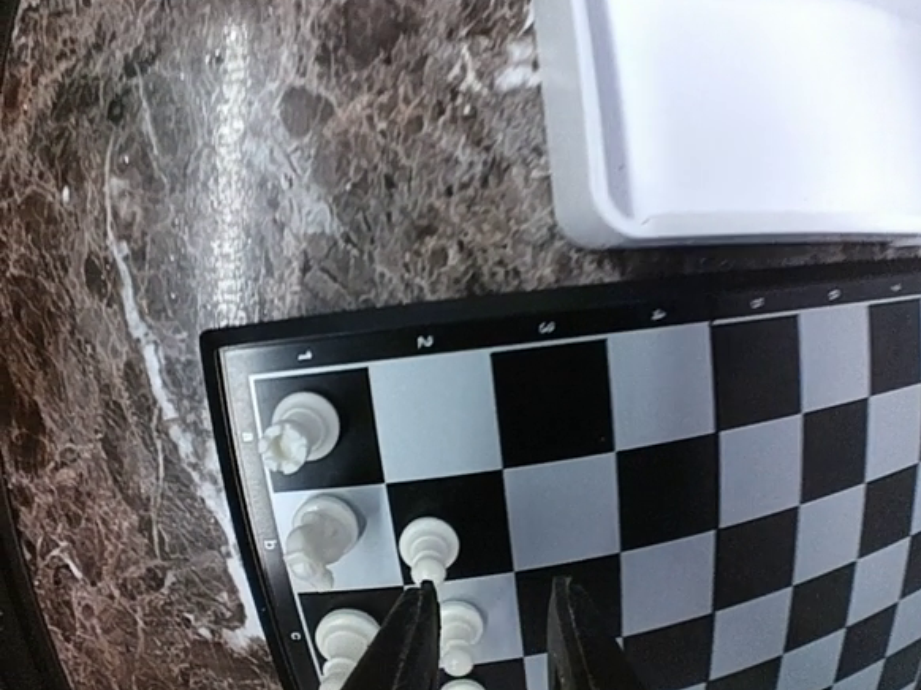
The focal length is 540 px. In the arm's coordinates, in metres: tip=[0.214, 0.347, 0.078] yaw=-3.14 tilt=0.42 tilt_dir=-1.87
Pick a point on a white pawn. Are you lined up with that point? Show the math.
White pawn: at (428, 546)
Where the gripper would land: (471, 518)
Gap right in the image ≈ -0.012 m
Gap up in the image ≈ -0.006 m
Image right, in the arm's axes = (cos(yaw), sin(yaw)) = (cos(-3.14), sin(-3.14)) = (-1.000, -0.002)
Image up, in the arm's axes = (-sin(yaw), cos(yaw)) = (0.002, -1.000)
Move = gap right × image right + gap up × image up = -0.012 × (-1.000, -0.002) + (-0.006) × (0.002, -1.000) = (0.012, 0.006) m
Target = tip + move = (0.214, 0.347) + (0.012, 0.006) = (0.226, 0.353) m
Length of the move = √(0.012² + 0.006²) = 0.013 m
Lined up (within 0.02 m)? 0.013 < 0.02, so yes
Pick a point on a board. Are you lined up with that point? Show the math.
Board: at (730, 451)
Where the gripper would land: (471, 518)
Gap right in the image ≈ 0.077 m
Gap up in the image ≈ 0.014 m
Image right, in the arm's axes = (cos(yaw), sin(yaw)) = (cos(-3.14), sin(-3.14)) = (-1.000, -0.002)
Image up, in the arm's axes = (-sin(yaw), cos(yaw)) = (0.002, -1.000)
Move = gap right × image right + gap up × image up = 0.077 × (-1.000, -0.002) + 0.014 × (0.002, -1.000) = (-0.077, -0.014) m
Target = tip + move = (0.214, 0.347) + (-0.077, -0.014) = (0.137, 0.333) m
Length of the move = √((-0.077)² + (-0.014)²) = 0.078 m
Lined up (within 0.02 m)? 0.078 ≥ 0.02, so no
